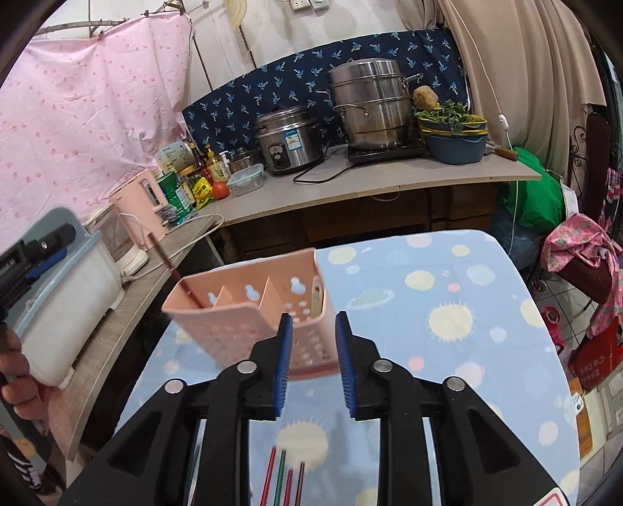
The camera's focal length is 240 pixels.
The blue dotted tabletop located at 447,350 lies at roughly 0.245 m from the camera.
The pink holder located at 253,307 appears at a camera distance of 0.203 m.
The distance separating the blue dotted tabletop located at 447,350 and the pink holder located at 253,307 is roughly 0.228 m.
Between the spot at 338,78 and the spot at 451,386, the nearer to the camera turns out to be the spot at 451,386.
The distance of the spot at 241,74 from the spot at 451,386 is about 1.431 m.
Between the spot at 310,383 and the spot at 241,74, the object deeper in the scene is the spot at 241,74.
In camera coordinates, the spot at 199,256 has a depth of 0.743 m.
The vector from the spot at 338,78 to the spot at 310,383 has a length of 0.838 m.
